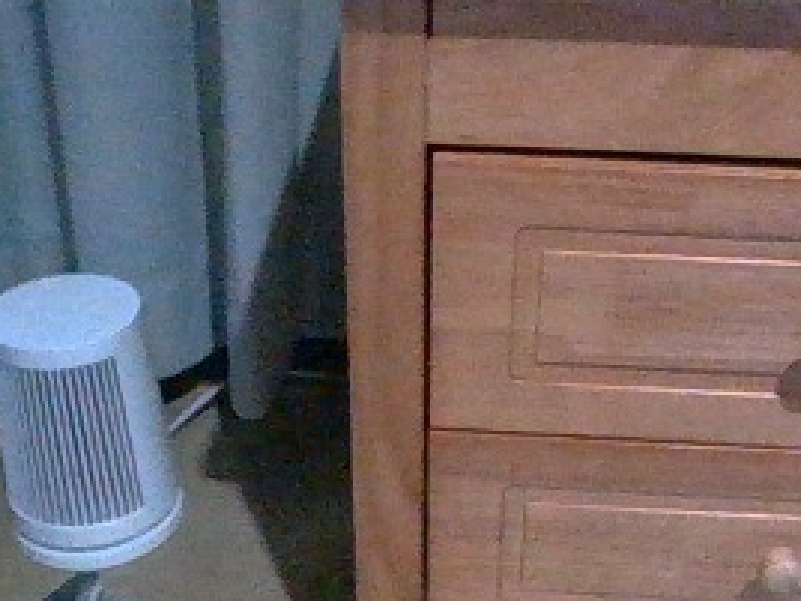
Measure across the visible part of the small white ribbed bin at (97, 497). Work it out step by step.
Physical size ≈ 10.7 cm
Edges: (1, 438), (162, 404)
Apparent size = √((162 - 1)² + (438 - 404)²) = 165 px
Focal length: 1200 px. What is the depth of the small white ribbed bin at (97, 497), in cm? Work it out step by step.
Distance from the camera = focal length × physical size / apparent size = 1200 × 10.7 / 165 = 77.8 cm
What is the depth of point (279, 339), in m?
0.980
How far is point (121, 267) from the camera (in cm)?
93.4
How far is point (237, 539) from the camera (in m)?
0.897
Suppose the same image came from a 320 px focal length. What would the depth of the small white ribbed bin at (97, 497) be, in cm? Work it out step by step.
Distance from the camera = focal length × physical size / apparent size = 320 × 10.7 / 165 = 20.8 cm
